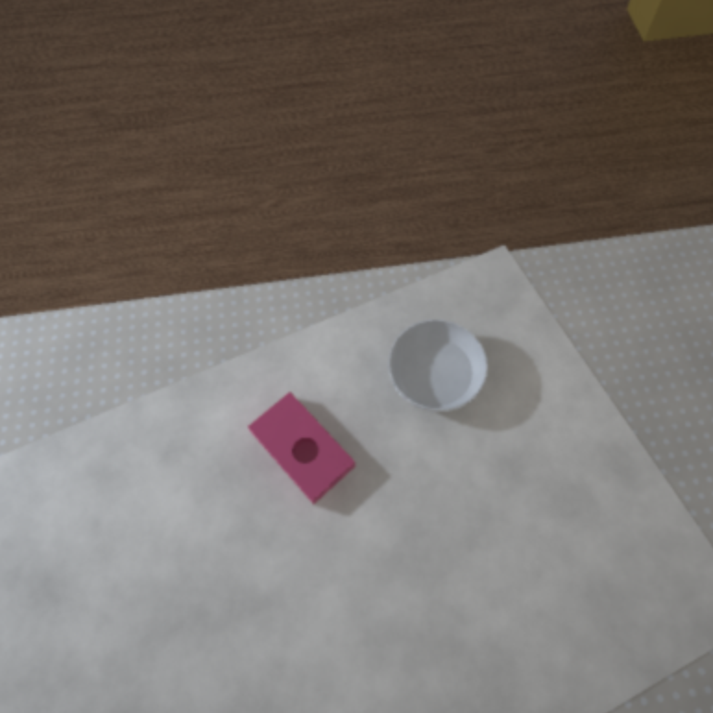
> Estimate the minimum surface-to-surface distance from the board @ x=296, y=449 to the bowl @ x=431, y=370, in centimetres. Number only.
7
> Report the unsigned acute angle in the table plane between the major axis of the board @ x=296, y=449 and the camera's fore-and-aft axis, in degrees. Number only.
39
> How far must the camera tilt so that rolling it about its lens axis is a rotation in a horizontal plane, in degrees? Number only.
24
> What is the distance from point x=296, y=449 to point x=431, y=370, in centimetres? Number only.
15
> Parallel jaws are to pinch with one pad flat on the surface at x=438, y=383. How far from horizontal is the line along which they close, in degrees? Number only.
90
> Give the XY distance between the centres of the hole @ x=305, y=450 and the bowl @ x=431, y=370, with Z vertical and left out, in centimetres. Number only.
15
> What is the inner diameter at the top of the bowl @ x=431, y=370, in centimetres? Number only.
9
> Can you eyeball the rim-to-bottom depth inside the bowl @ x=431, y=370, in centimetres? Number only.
2
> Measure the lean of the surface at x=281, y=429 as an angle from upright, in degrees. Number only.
90
